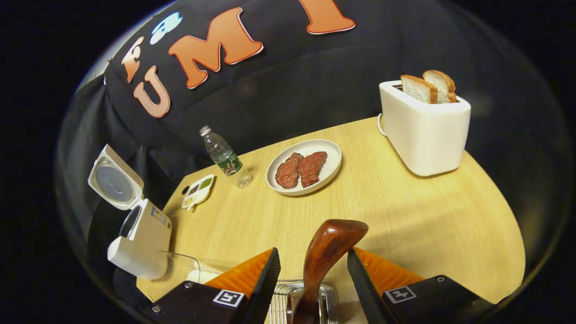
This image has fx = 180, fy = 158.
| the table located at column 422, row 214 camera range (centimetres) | 21.0 |
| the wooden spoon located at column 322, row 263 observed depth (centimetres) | 10.2 |
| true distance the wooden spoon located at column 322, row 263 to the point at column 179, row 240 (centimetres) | 55.9 |
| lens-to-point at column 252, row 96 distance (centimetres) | 60.5 |
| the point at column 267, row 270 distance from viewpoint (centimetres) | 10.2 |
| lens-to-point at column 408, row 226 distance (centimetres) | 20.9 |
